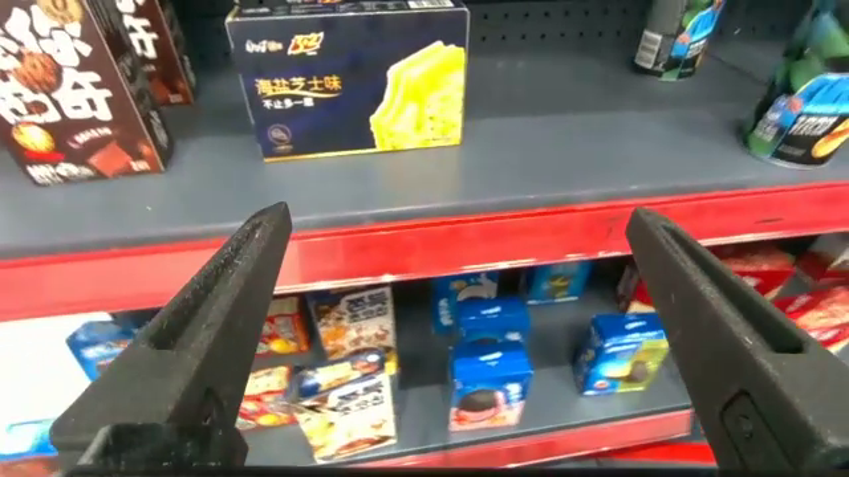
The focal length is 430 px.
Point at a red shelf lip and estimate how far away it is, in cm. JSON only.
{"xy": [120, 278], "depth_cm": 25.7}
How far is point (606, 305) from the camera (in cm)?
76.3
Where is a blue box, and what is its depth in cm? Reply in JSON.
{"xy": [624, 351], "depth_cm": 58.4}
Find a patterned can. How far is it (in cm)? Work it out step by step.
Position in the image: (665, 44)
Endpoints: (648, 21), (704, 45)
Size in pixels = √((704 − 648)² + (45 − 21)²) = 61 px
Physical size ≈ 6.2 cm
Depth = focal length × physical size / size in pixels = 430 × 6.2 / 61 = 43.7 cm
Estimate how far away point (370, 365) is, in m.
0.489
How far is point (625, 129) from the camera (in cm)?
38.2
